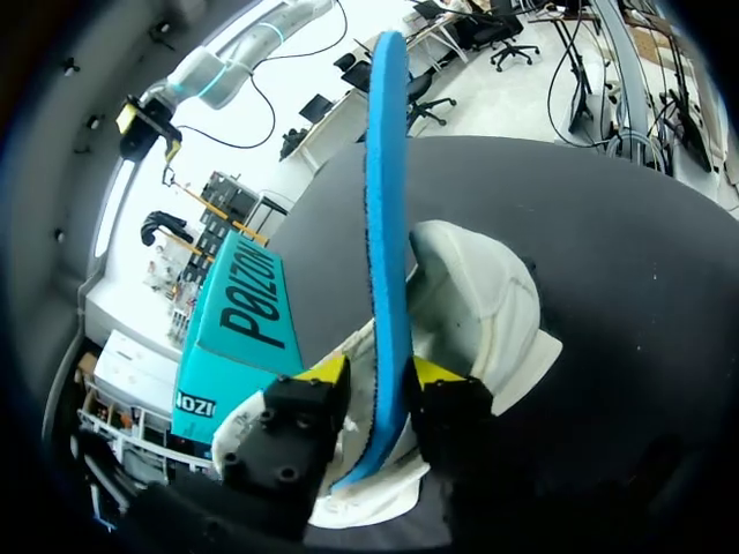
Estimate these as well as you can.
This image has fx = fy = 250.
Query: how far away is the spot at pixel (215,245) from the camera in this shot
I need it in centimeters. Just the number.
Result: 225.0
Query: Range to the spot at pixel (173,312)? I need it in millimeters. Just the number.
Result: 2548
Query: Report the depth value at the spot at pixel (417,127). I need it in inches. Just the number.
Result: 84.3
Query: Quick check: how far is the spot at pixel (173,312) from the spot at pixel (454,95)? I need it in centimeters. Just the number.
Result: 449.5
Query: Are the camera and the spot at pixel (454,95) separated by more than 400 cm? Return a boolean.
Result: False
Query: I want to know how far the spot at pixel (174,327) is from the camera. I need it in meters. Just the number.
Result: 2.465
